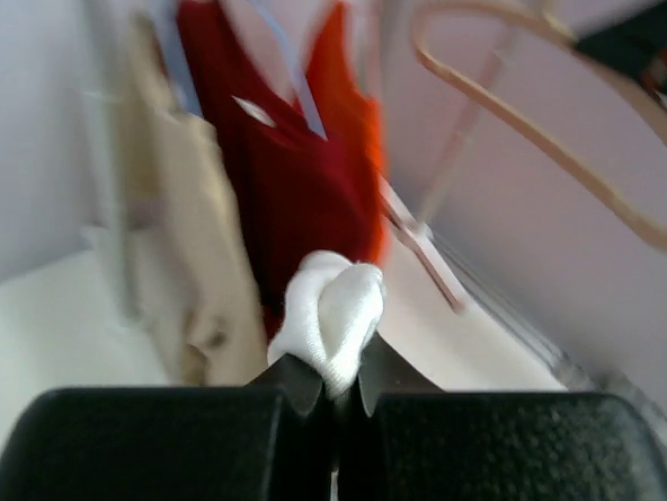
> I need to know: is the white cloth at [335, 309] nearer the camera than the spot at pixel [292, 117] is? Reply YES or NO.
YES
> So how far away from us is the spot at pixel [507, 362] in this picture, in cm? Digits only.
75
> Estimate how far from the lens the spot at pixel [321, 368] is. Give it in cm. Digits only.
9
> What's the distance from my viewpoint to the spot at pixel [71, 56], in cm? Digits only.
52
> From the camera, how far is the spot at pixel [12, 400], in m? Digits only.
0.55
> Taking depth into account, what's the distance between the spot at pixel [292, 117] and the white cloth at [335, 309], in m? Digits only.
0.37
